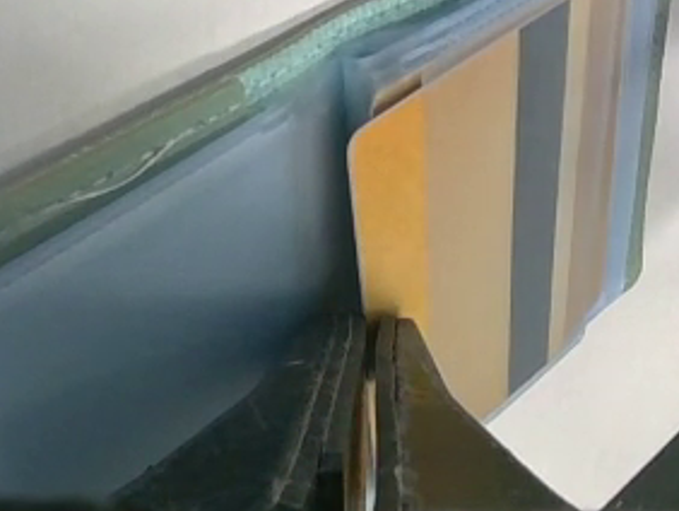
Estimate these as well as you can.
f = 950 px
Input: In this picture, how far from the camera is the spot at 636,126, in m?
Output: approximately 0.189 meters
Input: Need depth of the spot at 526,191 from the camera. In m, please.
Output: approximately 0.164 meters
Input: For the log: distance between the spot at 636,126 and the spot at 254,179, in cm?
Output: approximately 10.1 centimeters
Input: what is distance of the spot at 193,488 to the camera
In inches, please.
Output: approximately 3.1 inches
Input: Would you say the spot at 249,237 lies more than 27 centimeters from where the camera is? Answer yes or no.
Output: no
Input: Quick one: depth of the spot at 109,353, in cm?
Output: approximately 11.5 centimeters
